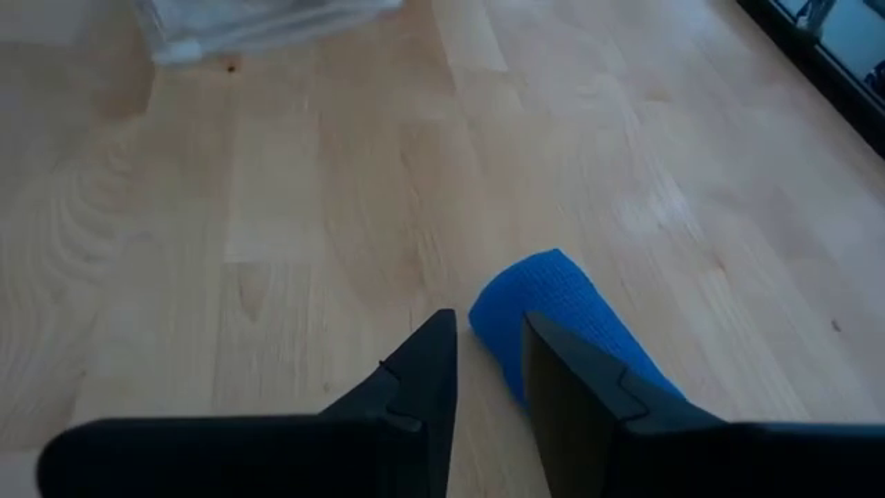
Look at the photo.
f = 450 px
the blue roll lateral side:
right
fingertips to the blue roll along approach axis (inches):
2.3
